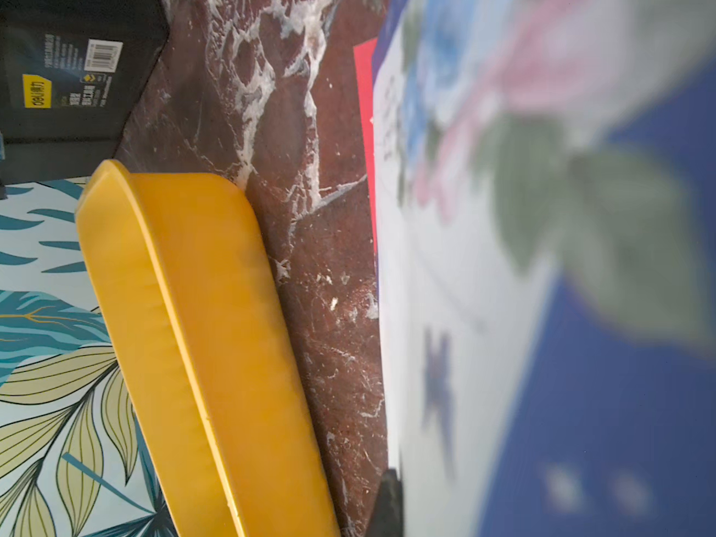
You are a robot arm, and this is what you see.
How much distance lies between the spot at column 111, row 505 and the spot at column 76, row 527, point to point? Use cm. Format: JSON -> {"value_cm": 5.0}
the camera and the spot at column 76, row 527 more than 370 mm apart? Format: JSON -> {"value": true}
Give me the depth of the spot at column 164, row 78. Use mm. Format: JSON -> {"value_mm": 324}
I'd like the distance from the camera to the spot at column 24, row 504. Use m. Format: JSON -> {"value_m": 0.646}
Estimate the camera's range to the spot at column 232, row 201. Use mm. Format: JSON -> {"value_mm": 245}
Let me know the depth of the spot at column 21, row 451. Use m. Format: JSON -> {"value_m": 0.652}
